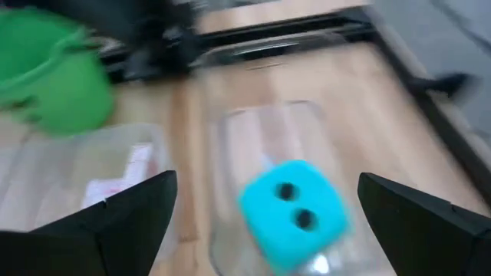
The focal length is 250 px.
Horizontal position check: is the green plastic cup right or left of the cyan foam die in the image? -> left
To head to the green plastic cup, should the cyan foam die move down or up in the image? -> up
